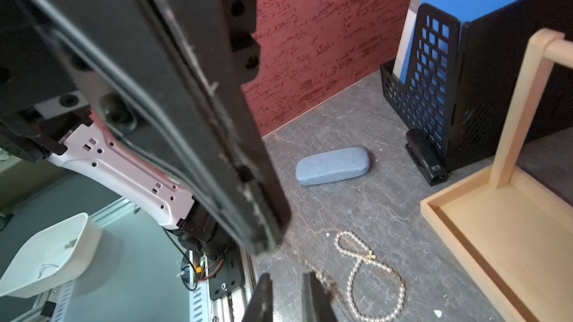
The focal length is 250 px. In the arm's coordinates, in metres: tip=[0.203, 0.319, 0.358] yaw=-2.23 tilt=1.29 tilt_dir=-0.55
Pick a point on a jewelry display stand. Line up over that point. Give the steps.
Jewelry display stand: pixel (555, 270)
Going straight down, the gripper lands at: (287, 288)
Gap right in the picture ≈ 0.245 m
Gap up in the picture ≈ 0.098 m
Picture right, in the arm's axes = (cos(yaw), sin(yaw)) = (cos(-2.23), sin(-2.23)) = (-0.612, -0.790)
Picture up, in the arm's axes = (-sin(yaw), cos(yaw)) = (0.790, -0.612)
Move = gap right × picture right + gap up × picture up = 0.245 × (-0.612, -0.790) + 0.098 × (0.790, -0.612) = (-0.073, -0.254) m
Target = tip + move = (0.203, 0.319) + (-0.073, -0.254) = (0.130, 0.065) m
Length of the move = √((-0.073)² + (-0.254)²) = 0.264 m
Lined up before moving (within 0.02 m)? 0.264 ≥ 0.02, so no
